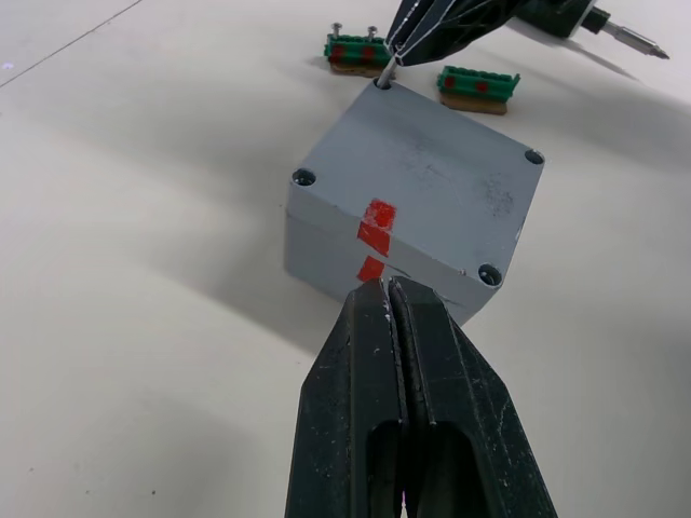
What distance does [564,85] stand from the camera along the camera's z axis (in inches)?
11.58

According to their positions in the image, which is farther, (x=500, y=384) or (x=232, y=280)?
(x=232, y=280)

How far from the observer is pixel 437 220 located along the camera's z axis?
0.462 ft

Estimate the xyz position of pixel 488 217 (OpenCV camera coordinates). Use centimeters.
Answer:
(4.9, -1.3, 14.7)

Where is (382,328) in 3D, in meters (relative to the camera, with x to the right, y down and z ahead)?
(0.006, 0.012, 0.070)

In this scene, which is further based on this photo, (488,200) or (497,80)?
(497,80)

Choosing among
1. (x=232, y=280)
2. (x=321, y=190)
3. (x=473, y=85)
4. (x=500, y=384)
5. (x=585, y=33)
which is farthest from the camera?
(x=585, y=33)

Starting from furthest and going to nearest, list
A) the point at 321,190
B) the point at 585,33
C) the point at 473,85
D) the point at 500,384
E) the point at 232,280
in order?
the point at 585,33 → the point at 473,85 → the point at 232,280 → the point at 321,190 → the point at 500,384

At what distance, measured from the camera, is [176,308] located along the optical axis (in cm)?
16.7

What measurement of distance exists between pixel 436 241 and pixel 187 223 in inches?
4.49

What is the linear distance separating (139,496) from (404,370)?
4.54 inches

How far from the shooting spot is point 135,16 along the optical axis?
256mm

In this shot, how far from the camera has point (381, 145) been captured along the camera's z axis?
15.5 centimetres

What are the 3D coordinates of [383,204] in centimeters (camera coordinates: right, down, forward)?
(1.2, -1.7, 14.0)

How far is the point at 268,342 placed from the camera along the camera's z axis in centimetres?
16.6

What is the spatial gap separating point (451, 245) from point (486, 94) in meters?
0.160

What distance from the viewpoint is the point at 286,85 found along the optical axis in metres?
0.247

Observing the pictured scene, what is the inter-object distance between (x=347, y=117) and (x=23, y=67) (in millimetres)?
187

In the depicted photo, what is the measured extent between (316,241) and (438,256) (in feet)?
0.147

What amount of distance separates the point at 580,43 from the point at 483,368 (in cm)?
35.7

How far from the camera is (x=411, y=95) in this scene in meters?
0.171

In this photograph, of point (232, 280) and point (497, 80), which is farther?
point (497, 80)

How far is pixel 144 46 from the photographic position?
0.803ft
